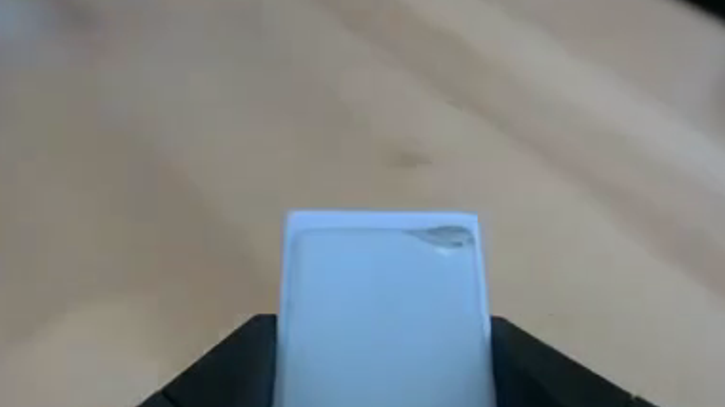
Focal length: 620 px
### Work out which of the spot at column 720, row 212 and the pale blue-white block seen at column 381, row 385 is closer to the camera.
The pale blue-white block seen at column 381, row 385 is closest.

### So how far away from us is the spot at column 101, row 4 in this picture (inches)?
Estimated at 11.8 inches.

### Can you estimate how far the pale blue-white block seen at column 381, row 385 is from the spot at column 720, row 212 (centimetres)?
I get 15.7 centimetres.

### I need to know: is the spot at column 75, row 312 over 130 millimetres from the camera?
Yes

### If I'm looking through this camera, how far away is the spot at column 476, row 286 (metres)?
Estimated at 0.104 metres.

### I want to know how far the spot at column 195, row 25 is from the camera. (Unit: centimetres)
Maybe 28.1 centimetres.

